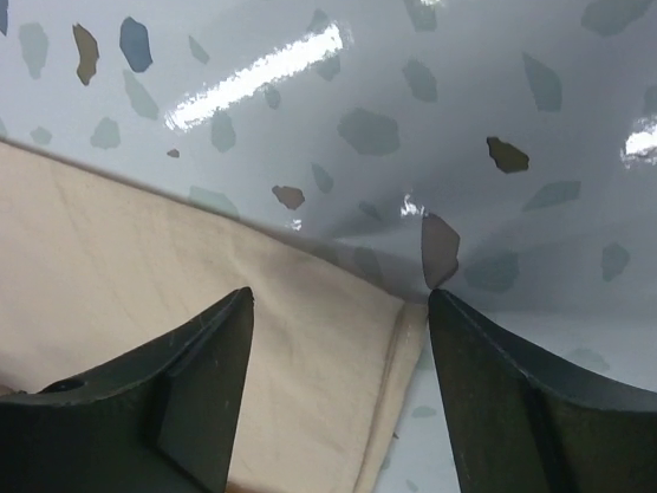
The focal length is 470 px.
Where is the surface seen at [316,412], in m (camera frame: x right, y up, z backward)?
(-0.005, -0.073, -0.206)

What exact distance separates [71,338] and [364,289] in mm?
183

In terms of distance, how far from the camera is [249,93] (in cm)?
13.6

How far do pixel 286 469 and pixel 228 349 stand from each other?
154mm

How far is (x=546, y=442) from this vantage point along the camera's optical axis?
6.3 cm

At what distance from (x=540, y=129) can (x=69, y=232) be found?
0.625ft

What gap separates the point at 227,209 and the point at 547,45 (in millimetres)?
110

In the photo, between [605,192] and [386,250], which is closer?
[605,192]

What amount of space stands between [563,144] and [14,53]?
0.179 metres

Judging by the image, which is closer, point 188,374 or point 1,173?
point 188,374

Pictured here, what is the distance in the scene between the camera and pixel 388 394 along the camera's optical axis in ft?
0.598

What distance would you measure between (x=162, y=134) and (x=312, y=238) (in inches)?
2.41

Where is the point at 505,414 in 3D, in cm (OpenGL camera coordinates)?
(3.1, -2.9, -8.0)

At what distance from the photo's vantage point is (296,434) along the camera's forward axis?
222mm

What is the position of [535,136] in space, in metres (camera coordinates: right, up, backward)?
(0.051, 0.027, -0.112)

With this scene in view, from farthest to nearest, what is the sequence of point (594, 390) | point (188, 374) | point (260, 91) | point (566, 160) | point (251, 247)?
point (251, 247)
point (260, 91)
point (566, 160)
point (188, 374)
point (594, 390)

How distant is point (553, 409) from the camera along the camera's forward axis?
2.39 inches

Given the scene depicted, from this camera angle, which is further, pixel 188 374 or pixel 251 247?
pixel 251 247

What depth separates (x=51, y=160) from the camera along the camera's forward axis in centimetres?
18.4

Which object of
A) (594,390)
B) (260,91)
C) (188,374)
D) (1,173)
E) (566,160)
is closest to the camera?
(594,390)

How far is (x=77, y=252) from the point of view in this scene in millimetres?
210

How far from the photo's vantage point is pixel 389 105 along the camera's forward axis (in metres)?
0.122

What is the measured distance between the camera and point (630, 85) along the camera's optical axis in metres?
0.099
